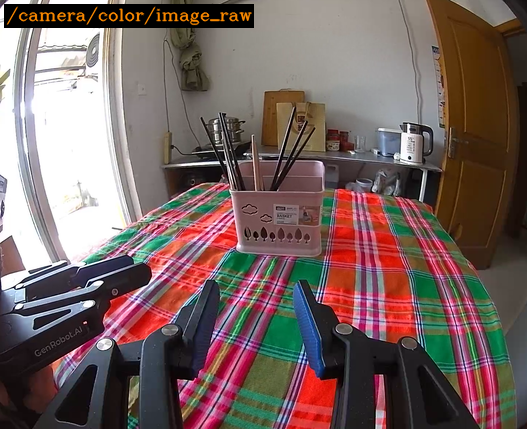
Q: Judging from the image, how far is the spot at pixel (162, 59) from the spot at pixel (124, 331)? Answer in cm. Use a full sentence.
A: The vector from the spot at pixel (162, 59) to the spot at pixel (124, 331) has a length of 178.0 centimeters.
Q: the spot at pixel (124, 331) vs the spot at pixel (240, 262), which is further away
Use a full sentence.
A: Between the spot at pixel (124, 331) and the spot at pixel (240, 262), the one lying at greater depth is the spot at pixel (240, 262).
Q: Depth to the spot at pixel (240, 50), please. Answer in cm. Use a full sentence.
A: Measured from the camera, the spot at pixel (240, 50) is 148.4 centimeters away.
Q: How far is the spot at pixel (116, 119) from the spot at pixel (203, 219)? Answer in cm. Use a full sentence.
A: The 3D distance between the spot at pixel (116, 119) and the spot at pixel (203, 219) comes to 120.4 centimeters.
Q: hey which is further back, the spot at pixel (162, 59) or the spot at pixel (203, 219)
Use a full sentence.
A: Depth comparison of the spot at pixel (162, 59) and the spot at pixel (203, 219): the farther is the spot at pixel (162, 59).
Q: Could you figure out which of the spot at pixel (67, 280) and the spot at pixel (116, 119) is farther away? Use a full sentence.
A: Of the spot at pixel (67, 280) and the spot at pixel (116, 119), the more distant from the viewpoint is the spot at pixel (116, 119).
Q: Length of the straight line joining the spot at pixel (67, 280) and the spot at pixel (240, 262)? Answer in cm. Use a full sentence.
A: The distance of the spot at pixel (67, 280) from the spot at pixel (240, 262) is about 26.1 centimeters.
